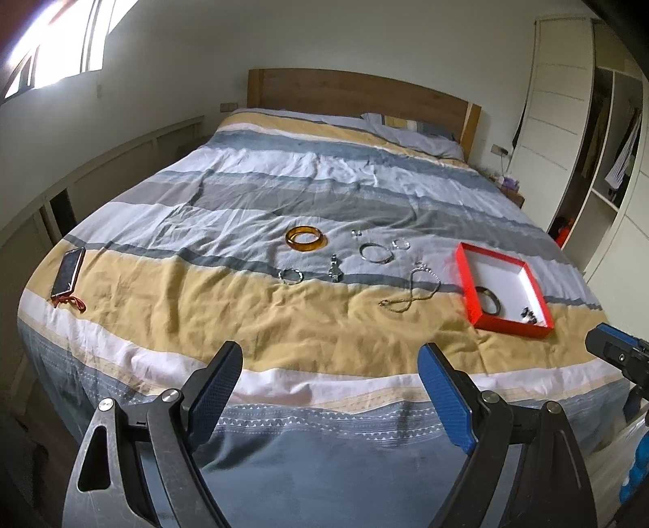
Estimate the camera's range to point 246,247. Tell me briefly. 44.7 cm.
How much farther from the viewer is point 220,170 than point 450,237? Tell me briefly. Roughly 17.3 cm farther from the camera.
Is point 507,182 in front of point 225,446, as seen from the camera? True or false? False.
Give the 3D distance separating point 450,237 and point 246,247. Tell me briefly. approx 48.8 cm
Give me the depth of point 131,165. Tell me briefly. Roughly 106.9 cm.
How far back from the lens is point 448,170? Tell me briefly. 119.1 cm or so.
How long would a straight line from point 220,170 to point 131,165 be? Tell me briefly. It comes to 95.5 cm.
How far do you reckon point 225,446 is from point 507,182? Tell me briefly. Roughly 235.1 cm.
